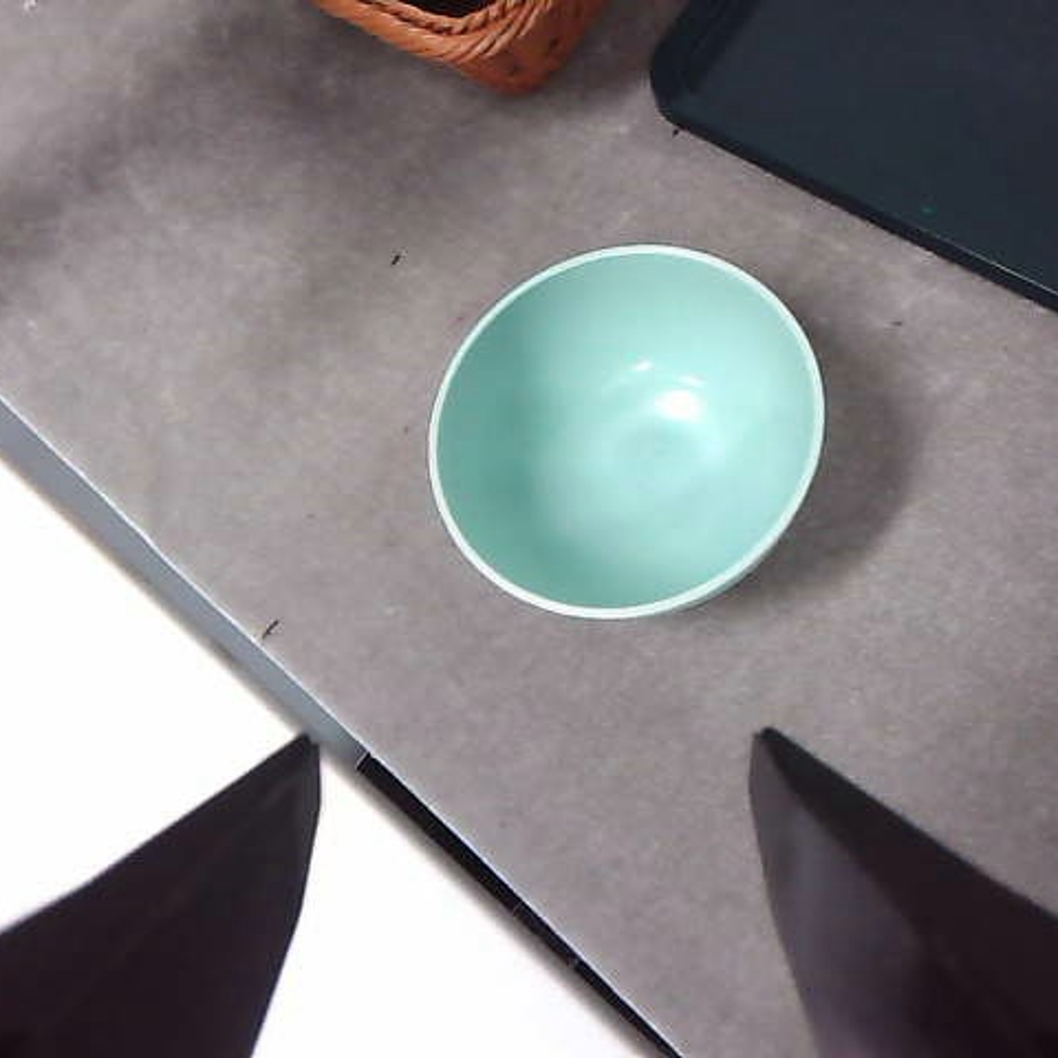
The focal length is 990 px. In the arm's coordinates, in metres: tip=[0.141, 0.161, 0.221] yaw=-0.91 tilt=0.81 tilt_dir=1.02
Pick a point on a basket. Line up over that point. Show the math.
Basket: pixel (505, 45)
Going straight down, the gripper lands at: (758, 857)
Error right in the picture: about -0.061 m
Error up in the picture: about 0.273 m
Picture right, in the arm's axes = (cos(yaw), sin(yaw)) = (cos(-0.91), sin(-0.91)) = (0.614, -0.790)
Picture up, in the arm's axes = (-sin(yaw), cos(yaw)) = (0.790, 0.614)
Move = error right * picture right + error up * picture up = -0.061 * (0.614, -0.790) + 0.273 * (0.790, 0.614) = (0.178, 0.216) m
New position = tip + move = (0.141, 0.161) + (0.178, 0.216) = (0.319, 0.377) m
Distance to move = sqrt(0.178^2 + 0.216^2) = 0.280 m
Lined up before moving (within 0.02 m)? 0.280 >= 0.02, so no
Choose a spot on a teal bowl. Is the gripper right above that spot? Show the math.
Teal bowl: pixel (629, 417)
Going straight down, the gripper lands at: (758, 857)
Error right in the picture: about -0.033 m
Error up in the picture: about 0.148 m
Picture right, in the arm's axes = (cos(yaw), sin(yaw)) = (cos(-0.91), sin(-0.91)) = (0.614, -0.790)
Picture up, in the arm's axes = (-sin(yaw), cos(yaw)) = (0.790, 0.614)
Move = error right * picture right + error up * picture up = -0.033 * (0.614, -0.790) + 0.148 * (0.790, 0.614) = (0.097, 0.117) m
New position = tip + move = (0.141, 0.161) + (0.097, 0.117) = (0.238, 0.278) m
Distance to move = sqrt(0.097^2 + 0.117^2) = 0.152 m
Lined up (within 0.02 m)? 0.152 >= 0.02, so no
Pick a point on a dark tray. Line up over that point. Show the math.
Dark tray: pixel (1030, 137)
Going straight down, the gripper lands at: (758, 857)
Error right in the picture: about 0.109 m
Error up in the picture: about 0.232 m
Picture right, in the arm's axes = (cos(yaw), sin(yaw)) = (cos(-0.91), sin(-0.91)) = (0.614, -0.790)
Picture up, in the arm's axes = (-sin(yaw), cos(yaw)) = (0.790, 0.614)
Move = error right * picture right + error up * picture up = 0.109 * (0.614, -0.790) + 0.232 * (0.790, 0.614) = (0.250, 0.056) m
New position = tip + move = (0.141, 0.161) + (0.250, 0.056) = (0.391, 0.217) m
Distance to move = sqrt(0.250^2 + 0.056^2) = 0.256 m
Lined up before moving (within 0.02 m)? 0.256 >= 0.02, so no
